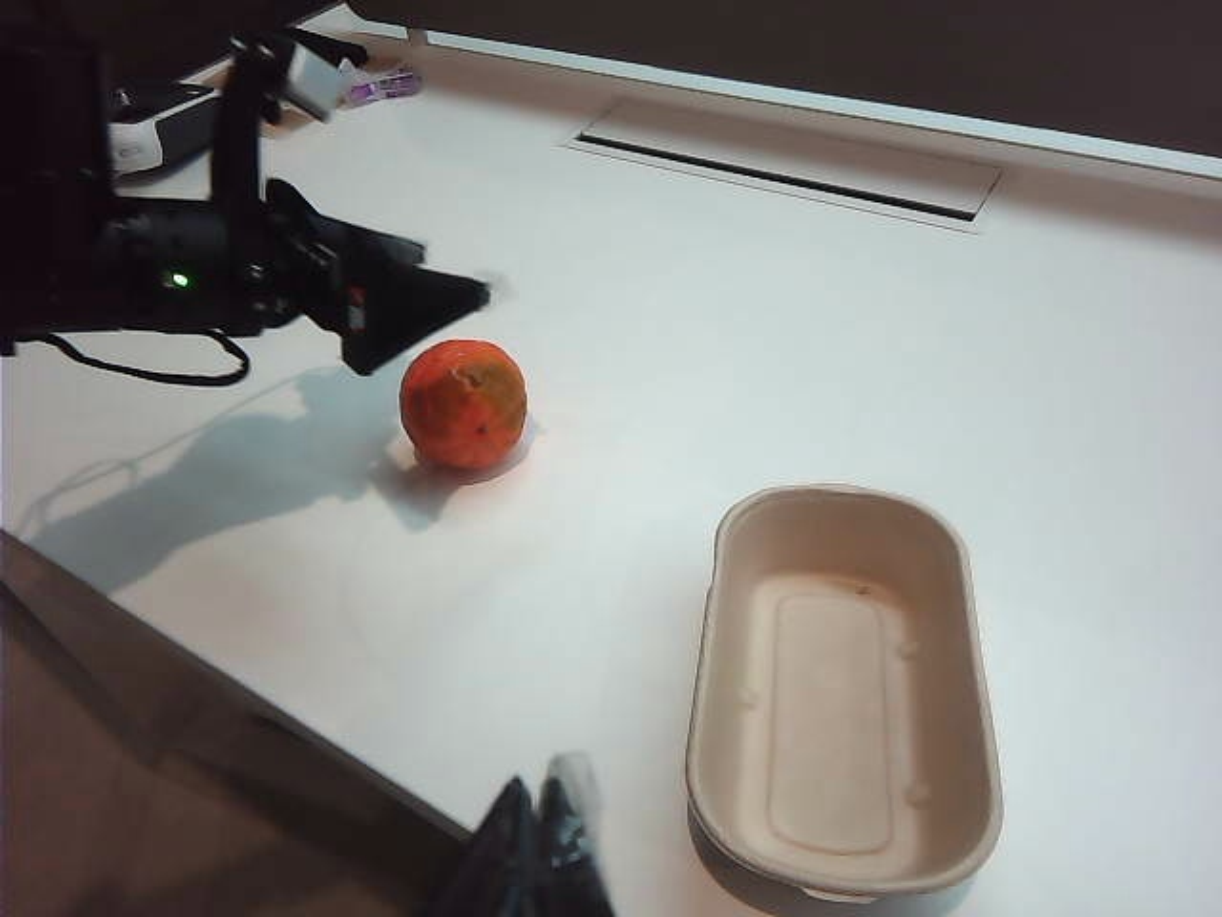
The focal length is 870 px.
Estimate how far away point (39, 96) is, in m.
0.31
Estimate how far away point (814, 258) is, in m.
0.66
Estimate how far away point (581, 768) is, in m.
0.38
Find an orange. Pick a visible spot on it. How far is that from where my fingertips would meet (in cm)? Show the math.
Where the fingertips would meet: pixel (540, 793), depth ≈ 9.6 cm
Orange: pixel (464, 386), depth ≈ 48.2 cm
Forward = object depth - fingertip depth = 48.2 - 9.6 = 38.6 cm
Right of the fingertips ≈ -7.8 cm
Down from the fingertips ≈ -7.5 cm
Straight-line distance = sqrt(forward^2 + right^2 + down^2) = sqrt(38.6^2 + (-7.8)^2 + (-7.5)^2) = 40.1 cm
